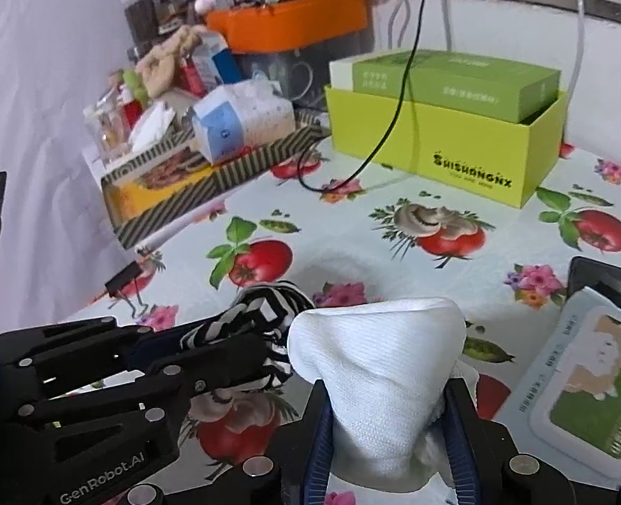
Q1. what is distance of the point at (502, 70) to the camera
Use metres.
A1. I'd say 0.353 m.

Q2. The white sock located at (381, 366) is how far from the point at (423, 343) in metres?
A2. Approximately 0.014 m.

